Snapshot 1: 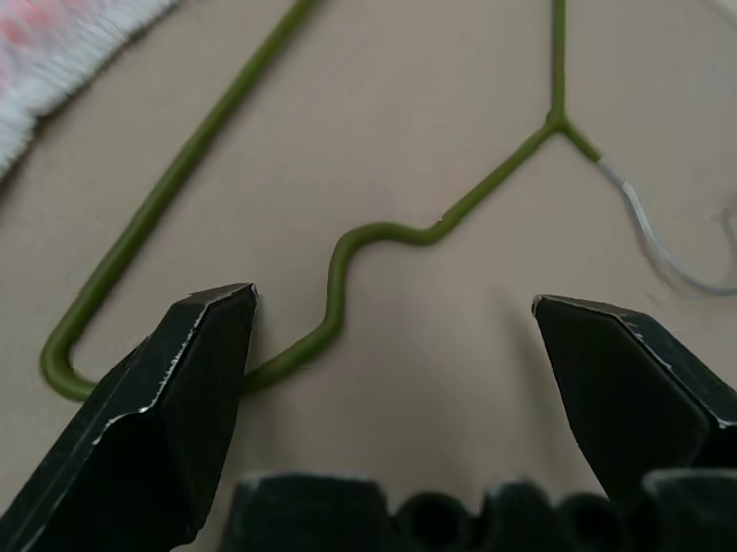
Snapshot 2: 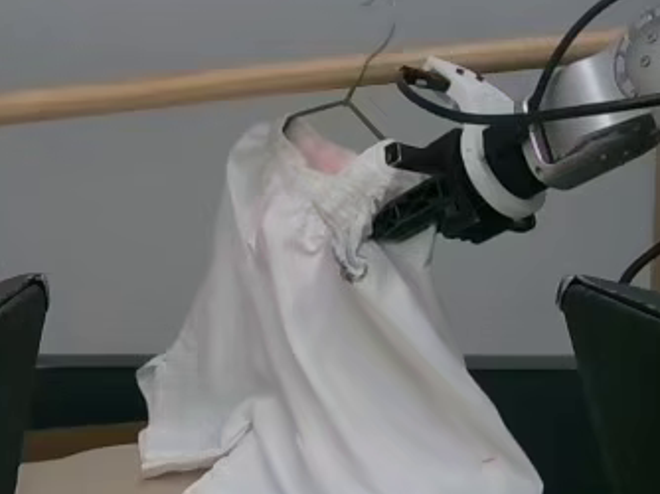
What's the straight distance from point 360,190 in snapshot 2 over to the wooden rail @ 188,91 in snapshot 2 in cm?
about 19.0 centimetres

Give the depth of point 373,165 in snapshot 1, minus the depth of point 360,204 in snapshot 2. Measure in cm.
-41.3 centimetres

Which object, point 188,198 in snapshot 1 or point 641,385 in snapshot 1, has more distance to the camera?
point 188,198 in snapshot 1

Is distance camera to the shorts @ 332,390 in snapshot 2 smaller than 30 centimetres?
no

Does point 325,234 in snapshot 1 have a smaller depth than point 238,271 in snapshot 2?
yes

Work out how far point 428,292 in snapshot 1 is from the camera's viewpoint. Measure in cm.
about 12.2 centimetres

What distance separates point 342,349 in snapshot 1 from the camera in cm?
about 10.9 centimetres

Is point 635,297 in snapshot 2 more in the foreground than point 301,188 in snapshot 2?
yes

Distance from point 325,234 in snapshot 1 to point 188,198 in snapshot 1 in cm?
about 3.4 centimetres

